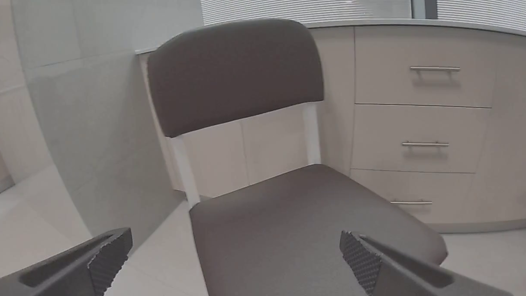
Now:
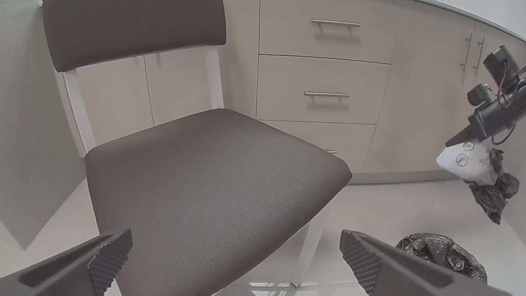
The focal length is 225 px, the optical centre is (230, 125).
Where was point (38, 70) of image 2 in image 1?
[137, 111]
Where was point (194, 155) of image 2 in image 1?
[296, 225]
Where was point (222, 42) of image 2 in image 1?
[321, 98]
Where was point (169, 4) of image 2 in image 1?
[269, 68]
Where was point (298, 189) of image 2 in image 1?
hidden
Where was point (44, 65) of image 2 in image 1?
[142, 108]
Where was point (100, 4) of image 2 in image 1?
[204, 74]
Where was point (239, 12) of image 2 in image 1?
[334, 61]
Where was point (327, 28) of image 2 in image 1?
[426, 74]
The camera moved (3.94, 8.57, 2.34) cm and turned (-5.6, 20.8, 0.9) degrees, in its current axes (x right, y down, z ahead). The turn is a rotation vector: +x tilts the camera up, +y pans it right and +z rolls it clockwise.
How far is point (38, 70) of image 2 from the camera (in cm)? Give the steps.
Same point in image 1: (137, 111)
Lens distortion: too large to triangulate
Estimated depth ≈ 66.3 cm
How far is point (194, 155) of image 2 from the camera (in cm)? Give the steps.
Same point in image 1: (296, 225)
Lens distortion: too large to triangulate
Estimated depth ≈ 37.9 cm
